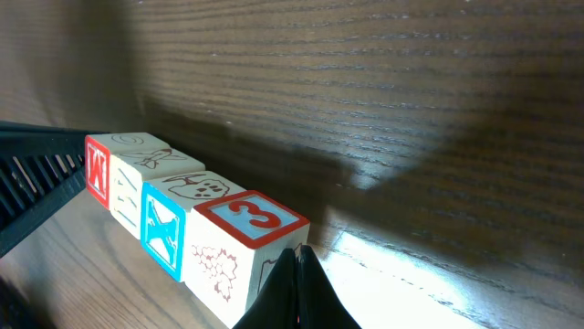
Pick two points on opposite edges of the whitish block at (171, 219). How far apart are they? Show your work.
Physical size ≈ 4.0 cm
Endpoints: (149, 252), (205, 171)
Apparent size = sqrt((205 - 149)^2 + (252 - 171)^2) = 98 px
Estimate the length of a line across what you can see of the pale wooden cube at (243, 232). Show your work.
Physical size ≈ 4.3 cm
Endpoints: (192, 291), (271, 200)
Apparent size = sqrt((271 - 192)^2 + (291 - 200)^2) = 121 px
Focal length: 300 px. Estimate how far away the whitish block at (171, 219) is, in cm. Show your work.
Depth = focal length * physical size / apparent size = 300 * 4.0 / 98 = 12.2 cm
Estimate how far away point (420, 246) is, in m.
0.099
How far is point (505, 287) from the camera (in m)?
0.088
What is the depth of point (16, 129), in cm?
14.6
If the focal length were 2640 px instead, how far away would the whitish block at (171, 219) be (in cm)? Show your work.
Depth = focal length * physical size / apparent size = 2640 * 4.0 / 98 = 107.8 cm
